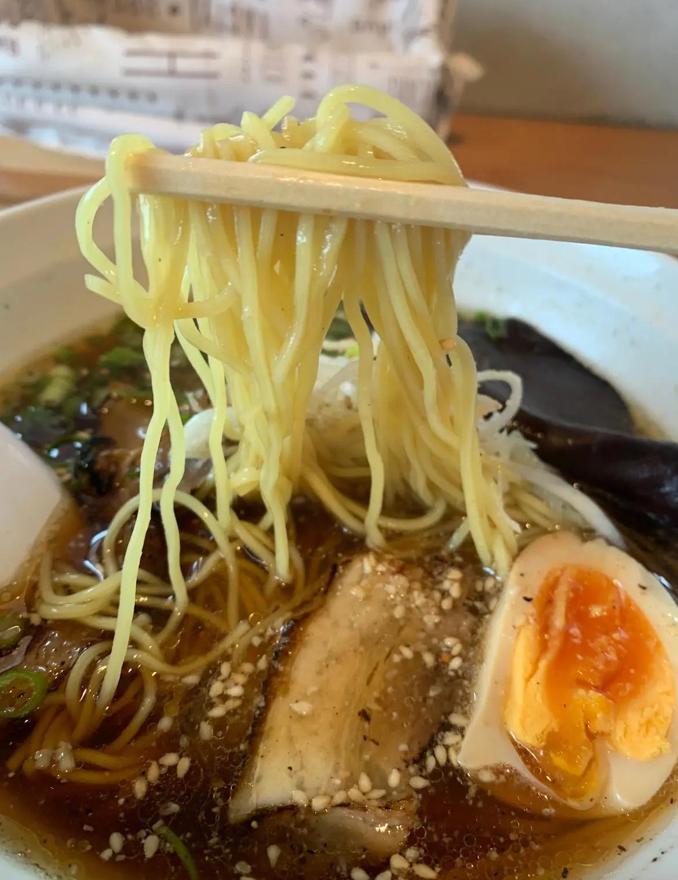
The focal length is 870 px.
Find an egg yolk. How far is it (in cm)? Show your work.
Location: (586, 681)
Opposite edges: (581, 795), (590, 569)
Span in the image = sqrt((590 - 581)^2 + (795 - 569)^2) = 226 px
True span ≈ 3.9 cm
Depth = focal length * true span / span in the image = 870 * 3.9 / 226 = 15.0 cm
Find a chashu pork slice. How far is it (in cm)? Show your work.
Location: (353, 698)
Opposite edges: (300, 804), (419, 566)
Span in the image = sqrt((419 - 300)^2 + (804 - 566)^2) = 266 px
True span ≈ 4.7 cm
Depth = focal length * true span / span in the image = 870 * 4.7 / 266 = 15.4 cm
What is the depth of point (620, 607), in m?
0.162
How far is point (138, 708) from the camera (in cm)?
15.3
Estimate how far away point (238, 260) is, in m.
0.141
